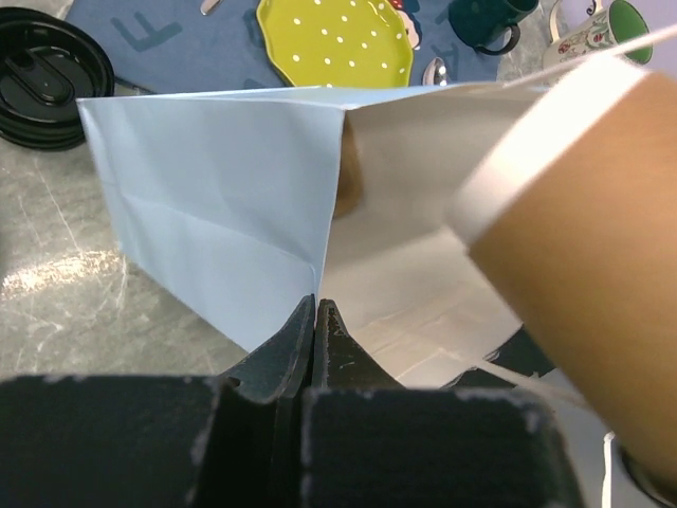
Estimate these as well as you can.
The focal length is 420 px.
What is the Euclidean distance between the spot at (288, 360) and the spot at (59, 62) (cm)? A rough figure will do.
35 cm
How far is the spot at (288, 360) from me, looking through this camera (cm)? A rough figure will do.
9 cm
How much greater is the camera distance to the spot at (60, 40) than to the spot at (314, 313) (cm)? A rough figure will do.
19 cm
